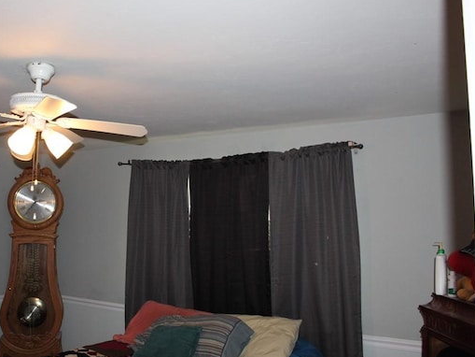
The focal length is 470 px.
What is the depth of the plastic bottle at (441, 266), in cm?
281.2
